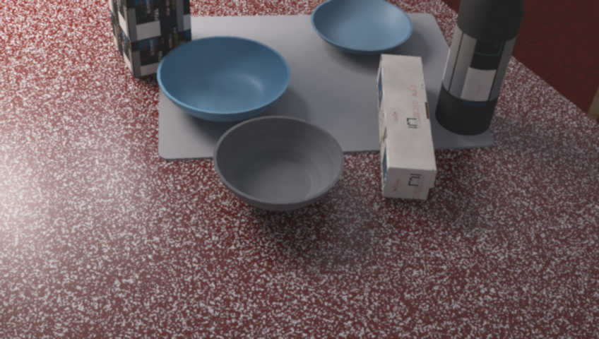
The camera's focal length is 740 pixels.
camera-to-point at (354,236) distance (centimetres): 66.2
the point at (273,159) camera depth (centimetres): 72.1
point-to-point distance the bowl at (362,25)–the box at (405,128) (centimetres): 24.3
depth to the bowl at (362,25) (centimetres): 91.2
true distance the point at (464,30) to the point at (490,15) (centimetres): 3.2
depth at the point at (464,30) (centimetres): 70.2
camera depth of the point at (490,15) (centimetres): 67.8
